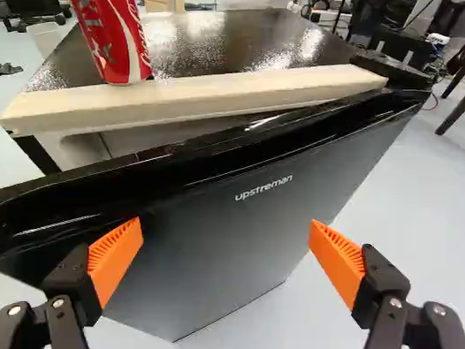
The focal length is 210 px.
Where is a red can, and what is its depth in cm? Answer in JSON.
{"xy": [110, 24], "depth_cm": 19.3}
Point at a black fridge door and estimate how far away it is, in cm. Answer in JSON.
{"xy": [227, 222], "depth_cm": 25.1}
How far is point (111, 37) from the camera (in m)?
0.20
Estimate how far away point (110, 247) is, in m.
0.14
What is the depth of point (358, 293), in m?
0.11
